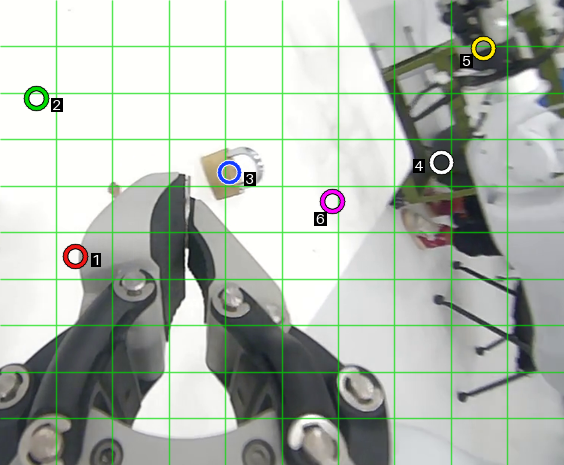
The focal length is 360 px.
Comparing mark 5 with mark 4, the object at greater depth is mark 4.
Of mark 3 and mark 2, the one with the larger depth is mark 3.
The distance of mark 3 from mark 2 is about 17 cm.
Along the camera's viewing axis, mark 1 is 23 cm out.
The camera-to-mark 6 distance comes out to 51 cm.
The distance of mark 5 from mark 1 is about 47 cm.
